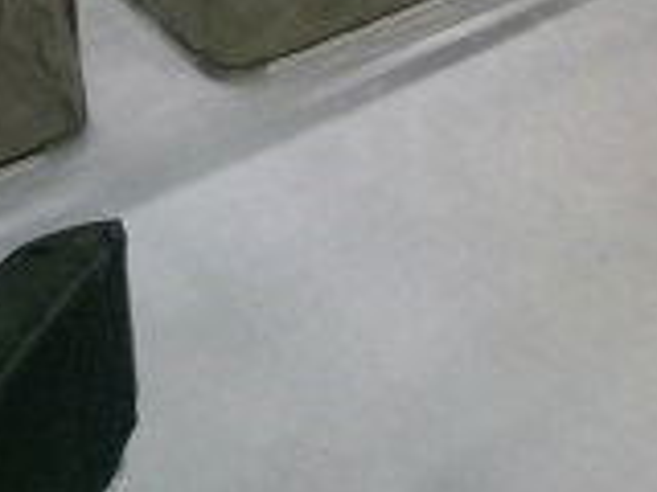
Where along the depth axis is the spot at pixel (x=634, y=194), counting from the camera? 21.4 cm
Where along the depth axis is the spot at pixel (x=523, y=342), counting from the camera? 18.1 cm
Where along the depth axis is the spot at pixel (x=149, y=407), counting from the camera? 16.3 cm
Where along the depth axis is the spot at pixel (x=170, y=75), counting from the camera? 22.8 cm
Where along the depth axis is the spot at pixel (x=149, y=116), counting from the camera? 21.6 cm
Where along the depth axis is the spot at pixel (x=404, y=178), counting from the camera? 21.0 cm
